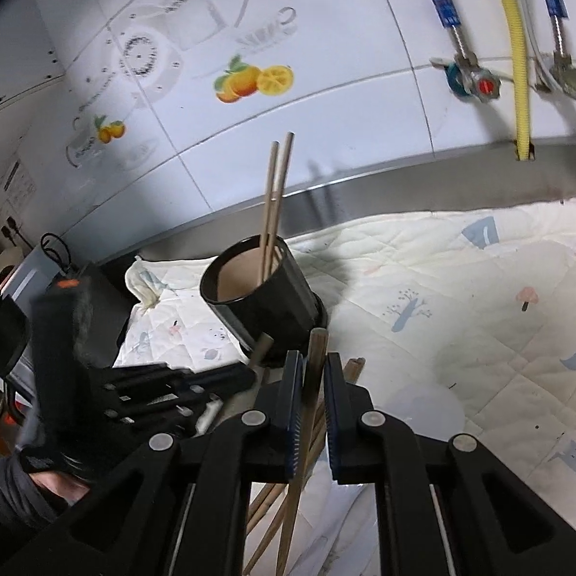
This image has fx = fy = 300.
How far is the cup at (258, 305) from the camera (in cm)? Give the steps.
Physical size ~ 9.4 cm
Edges: (226, 326), (304, 277)
Size in the image = sqrt((304 - 226)**2 + (326 - 277)**2) = 92 px
Distance = focal length * physical size / size in the image = 300 * 9.4 / 92 = 30.7 cm
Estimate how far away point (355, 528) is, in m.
0.173
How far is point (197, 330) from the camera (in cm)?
42.2
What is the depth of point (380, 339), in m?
0.301
